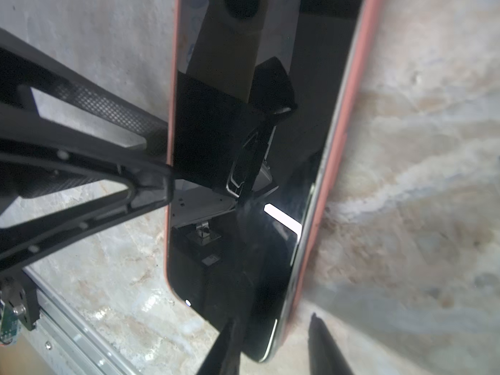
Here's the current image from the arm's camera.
The TCP reaches the phone located at (272, 40) after a tool-frame translation of 0.1 centimeters to the right, 9.4 centimeters up and 2.9 centimeters forward.
